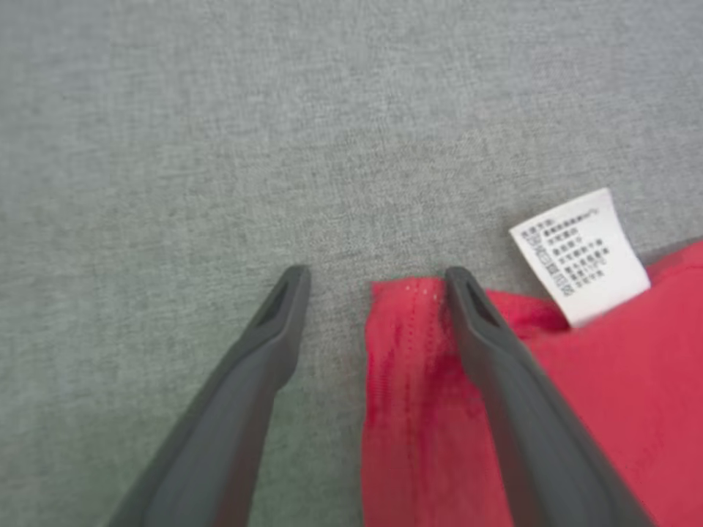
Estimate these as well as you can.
Measured from the camera, the closer of the surface at 537,413 and the surface at 77,192 is the surface at 537,413.
Measured from the camera, the surface at 609,284 is 9.3 centimetres away.
The distance from the camera to the surface at 135,427 comes out to 9.4 centimetres.
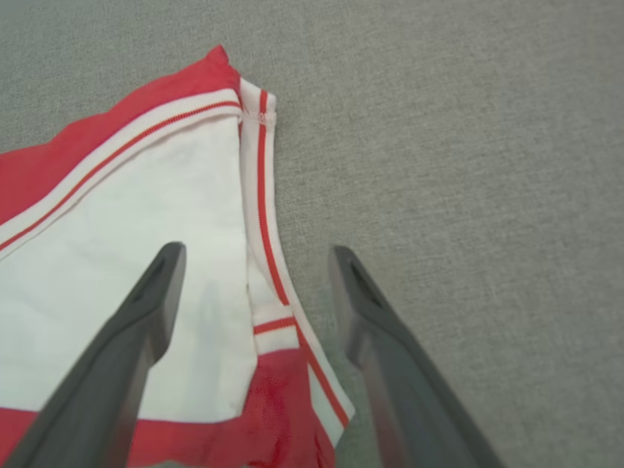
Measured from the camera, the closer of the surface at 584,0 and the surface at 361,176 is the surface at 361,176.
Measured from the camera, the surface at 180,174 is 15.5 centimetres away.
The distance from the camera to the surface at 561,230 comes out to 16.2 centimetres.
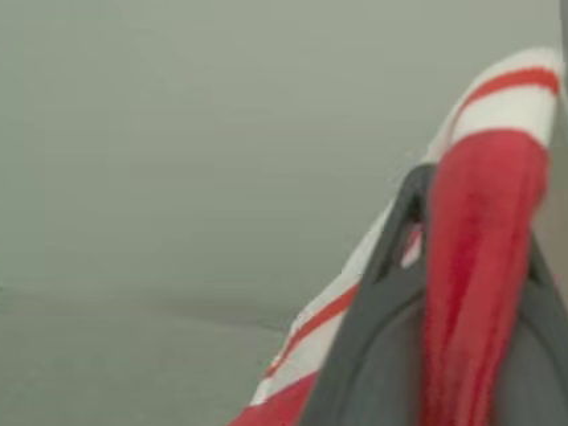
Measured from the camera, the closer of the surface at 236,85 and the surface at 212,233 is the surface at 236,85.
Measured from the camera, the surface at 70,249 is 104.7 centimetres away.
The distance from the camera to the surface at 225,107 comes out to 73.3 centimetres.
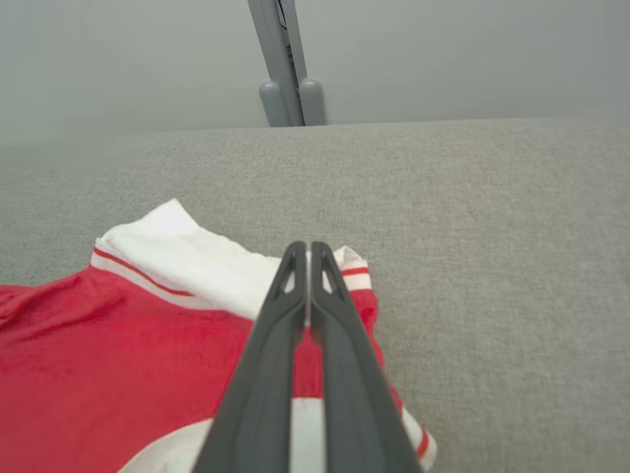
Measured from the camera, the closer of the surface at 20,171 and the surface at 165,435 is the surface at 165,435.
Measured from the camera, the surface at 556,215 is 19.8 centimetres away.
The distance from the camera to the surface at 548,299 comes out to 17.1 centimetres.
